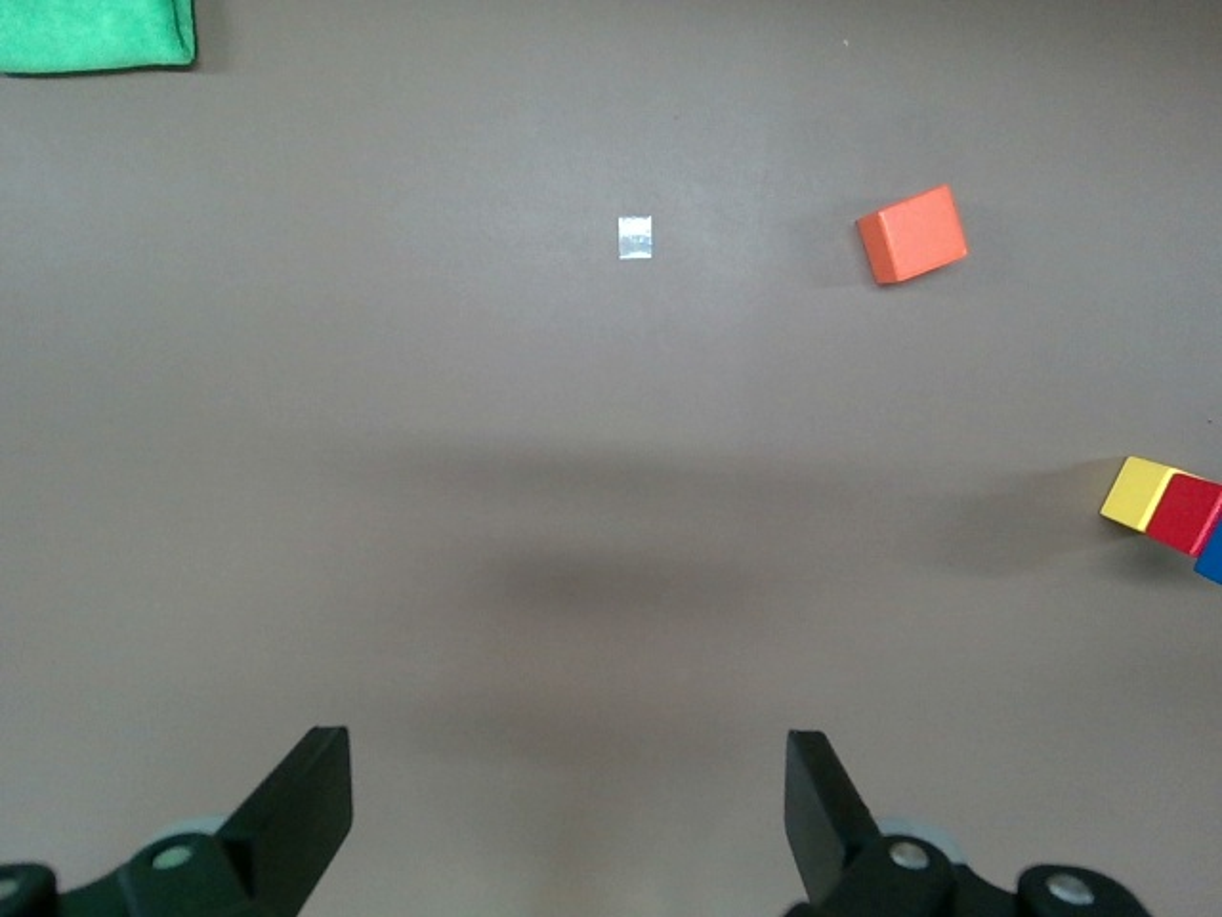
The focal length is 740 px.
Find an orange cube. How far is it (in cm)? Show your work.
Pixel: (913, 237)
Edges: (901, 201), (926, 271)
Span in pixels = sqrt((926 - 901)**2 + (271 - 201)**2) = 74 px
Physical span ~ 4.9 cm
Depth = focal length * physical span / span in pixels = 740 * 4.9 / 74 = 49.0 cm
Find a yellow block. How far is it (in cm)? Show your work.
Pixel: (1142, 478)
Edges: (1126, 524), (1157, 463)
Span in pixels = sqrt((1157 - 1126)**2 + (524 - 463)**2) = 68 px
Physical span ~ 4.9 cm
Depth = focal length * physical span / span in pixels = 740 * 4.9 / 68 = 53.3 cm
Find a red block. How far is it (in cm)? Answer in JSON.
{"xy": [1186, 516], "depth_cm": 49.4}
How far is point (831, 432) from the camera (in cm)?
56.6
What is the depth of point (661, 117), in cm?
52.5
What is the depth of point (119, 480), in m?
0.59
